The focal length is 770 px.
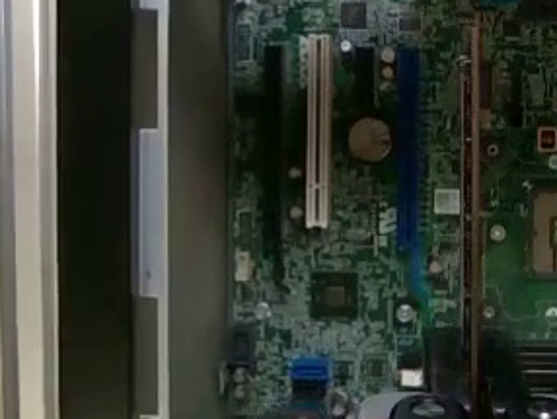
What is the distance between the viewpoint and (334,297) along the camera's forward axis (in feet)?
1.196

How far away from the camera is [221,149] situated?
0.359 m

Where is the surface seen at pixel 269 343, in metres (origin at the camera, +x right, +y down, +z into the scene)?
(-0.003, 0.062, 0.374)

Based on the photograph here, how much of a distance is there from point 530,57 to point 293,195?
12.5 centimetres

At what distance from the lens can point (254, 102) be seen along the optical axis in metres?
0.356

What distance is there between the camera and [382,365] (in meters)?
0.367

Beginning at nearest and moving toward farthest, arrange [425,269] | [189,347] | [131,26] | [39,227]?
1. [131,26]
2. [189,347]
3. [425,269]
4. [39,227]

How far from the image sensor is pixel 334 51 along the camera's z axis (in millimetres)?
346

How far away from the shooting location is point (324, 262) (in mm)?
364

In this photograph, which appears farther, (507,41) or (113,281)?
(507,41)

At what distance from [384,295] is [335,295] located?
23 mm

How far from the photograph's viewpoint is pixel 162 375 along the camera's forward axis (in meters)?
0.222

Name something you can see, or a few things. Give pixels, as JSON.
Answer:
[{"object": "ram", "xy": [472, 188]}]

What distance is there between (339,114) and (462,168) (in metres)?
0.061

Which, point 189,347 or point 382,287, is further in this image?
point 382,287

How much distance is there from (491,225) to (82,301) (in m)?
0.197

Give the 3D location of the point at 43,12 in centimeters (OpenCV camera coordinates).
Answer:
(-11.1, -9.4, 38.2)

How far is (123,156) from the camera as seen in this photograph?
8.20 inches
